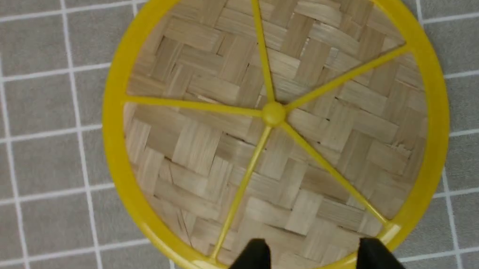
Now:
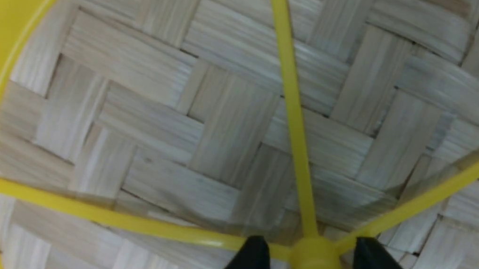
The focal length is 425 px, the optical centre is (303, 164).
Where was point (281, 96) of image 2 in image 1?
[257, 43]
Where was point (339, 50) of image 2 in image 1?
[282, 24]
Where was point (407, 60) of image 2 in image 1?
[313, 27]
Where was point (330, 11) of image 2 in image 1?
[277, 8]
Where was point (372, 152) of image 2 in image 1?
[300, 67]
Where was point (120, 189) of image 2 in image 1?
[186, 91]
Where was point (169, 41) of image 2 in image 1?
[209, 25]
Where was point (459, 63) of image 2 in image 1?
[338, 28]
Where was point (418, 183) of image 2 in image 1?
[324, 81]
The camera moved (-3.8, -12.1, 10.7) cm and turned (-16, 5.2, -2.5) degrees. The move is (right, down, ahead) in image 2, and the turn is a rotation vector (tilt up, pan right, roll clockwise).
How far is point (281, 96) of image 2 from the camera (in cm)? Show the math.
Same point in image 1: (257, 43)
Lens distortion: small
With the camera's turn undone = (257, 43) rotated by (16, -5.2, 2.5) degrees = (217, -107)
Shift in y = -107 - 96 = -203 px
Pixels from centre = -107 - 164 = -271 px
Depth = (focal length * move down - pixels from centre * move ahead) / shift = (425 * (-12.1) - (-271) * 10.7) / (-203) = (-5142.5 - (-2899.7)) / (-203) = -2242.8 / (-203) = 11.0 cm
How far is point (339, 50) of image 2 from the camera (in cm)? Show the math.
Same point in image 1: (282, 24)
Lens distortion: small
With the camera's turn undone = (282, 24) rotated by (16, -5.2, 2.5) degrees = (247, -129)
Shift in y = -129 - 50 = -179 px
Pixels from centre = -129 - 164 = -293 px
Depth = (focal length * move down - pixels from centre * move ahead) / shift = (425 * (-12.1) - (-293) * 10.7) / (-179) = (-5142.5 - (-3135.1)) / (-179) = -2007.4 / (-179) = 11.2 cm
